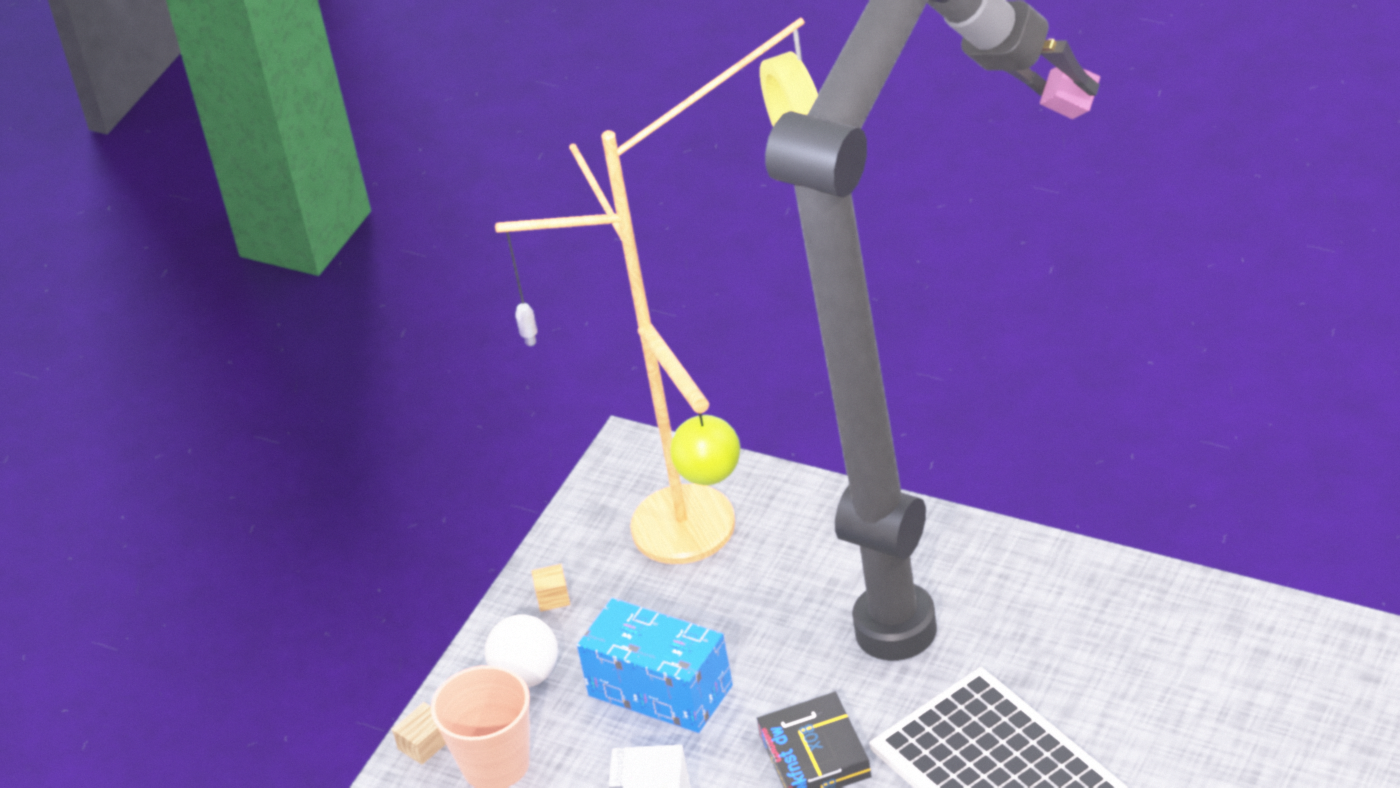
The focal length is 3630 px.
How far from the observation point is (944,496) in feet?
14.807

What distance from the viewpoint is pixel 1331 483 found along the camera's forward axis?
444.1 cm

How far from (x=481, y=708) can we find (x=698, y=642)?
20.7 centimetres

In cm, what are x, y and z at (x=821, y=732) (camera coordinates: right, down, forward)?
(10.8, 30.1, 323.3)

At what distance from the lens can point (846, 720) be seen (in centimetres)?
324.0

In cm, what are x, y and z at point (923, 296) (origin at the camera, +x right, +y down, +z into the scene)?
(29.5, -12.9, 479.1)

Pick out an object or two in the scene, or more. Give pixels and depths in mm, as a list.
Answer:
- box (814,744): 3224 mm
- block (418,735): 3293 mm

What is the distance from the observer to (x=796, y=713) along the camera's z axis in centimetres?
325.4

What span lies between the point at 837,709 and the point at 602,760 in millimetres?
218

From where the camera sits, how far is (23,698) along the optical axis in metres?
4.469

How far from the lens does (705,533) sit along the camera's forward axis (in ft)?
11.327

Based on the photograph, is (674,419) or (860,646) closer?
(860,646)

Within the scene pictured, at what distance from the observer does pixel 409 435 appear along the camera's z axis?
4725 millimetres

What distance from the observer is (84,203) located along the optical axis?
203.66 inches

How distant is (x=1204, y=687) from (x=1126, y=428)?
133.3cm

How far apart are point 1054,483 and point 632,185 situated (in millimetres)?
855

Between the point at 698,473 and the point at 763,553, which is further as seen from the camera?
the point at 763,553
